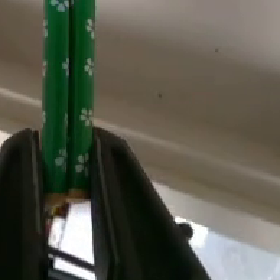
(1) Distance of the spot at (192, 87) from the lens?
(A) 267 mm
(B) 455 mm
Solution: (B) 455 mm
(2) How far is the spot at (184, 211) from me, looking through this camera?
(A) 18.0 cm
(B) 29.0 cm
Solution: (B) 29.0 cm
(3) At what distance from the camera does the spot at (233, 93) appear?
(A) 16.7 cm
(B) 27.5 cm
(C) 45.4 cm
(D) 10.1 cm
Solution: (C) 45.4 cm
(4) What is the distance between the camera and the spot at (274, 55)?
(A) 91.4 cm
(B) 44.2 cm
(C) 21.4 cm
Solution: (B) 44.2 cm
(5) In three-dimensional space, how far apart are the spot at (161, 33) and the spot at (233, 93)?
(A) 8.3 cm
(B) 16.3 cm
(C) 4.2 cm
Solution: (A) 8.3 cm
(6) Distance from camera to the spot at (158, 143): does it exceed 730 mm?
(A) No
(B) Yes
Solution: (A) No
